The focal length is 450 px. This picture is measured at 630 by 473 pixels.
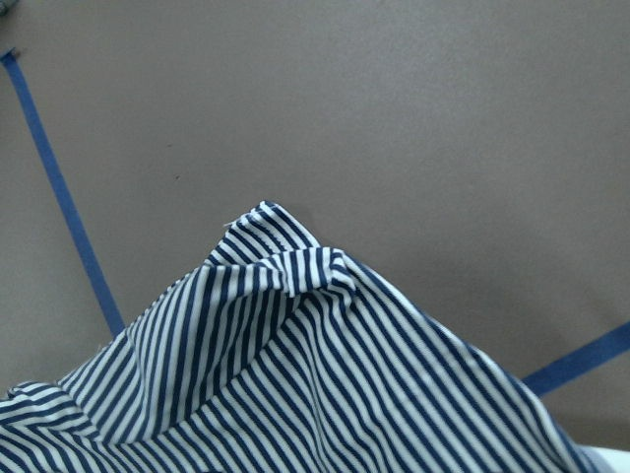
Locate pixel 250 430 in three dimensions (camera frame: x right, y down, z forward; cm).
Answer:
(-3.2, 9.4, 22.0)

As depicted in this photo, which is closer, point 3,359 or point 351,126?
point 351,126

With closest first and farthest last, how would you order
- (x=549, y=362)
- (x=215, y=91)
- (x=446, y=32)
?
(x=549, y=362), (x=446, y=32), (x=215, y=91)

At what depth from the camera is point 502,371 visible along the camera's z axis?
187mm

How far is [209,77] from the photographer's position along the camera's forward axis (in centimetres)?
27.2

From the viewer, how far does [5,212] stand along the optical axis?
30.2 centimetres

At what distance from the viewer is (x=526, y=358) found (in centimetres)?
20.0

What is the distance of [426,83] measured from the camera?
23.3 cm

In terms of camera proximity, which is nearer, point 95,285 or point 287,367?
point 287,367

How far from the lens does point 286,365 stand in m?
0.219

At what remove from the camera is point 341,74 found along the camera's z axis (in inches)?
9.73

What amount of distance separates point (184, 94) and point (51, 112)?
102 millimetres

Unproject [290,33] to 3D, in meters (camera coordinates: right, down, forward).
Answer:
(-0.015, -0.115, 0.260)

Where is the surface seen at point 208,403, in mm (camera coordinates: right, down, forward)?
(-54, 84, 226)

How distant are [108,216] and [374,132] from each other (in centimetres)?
16.7

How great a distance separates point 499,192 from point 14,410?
0.905 ft

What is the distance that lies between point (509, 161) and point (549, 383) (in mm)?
101

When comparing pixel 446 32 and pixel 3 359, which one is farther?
pixel 3 359

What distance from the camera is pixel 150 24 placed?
0.955 feet

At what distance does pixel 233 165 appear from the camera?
25.7cm

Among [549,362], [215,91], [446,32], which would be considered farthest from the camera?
[215,91]

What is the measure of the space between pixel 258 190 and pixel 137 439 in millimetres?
144

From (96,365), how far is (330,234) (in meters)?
0.145
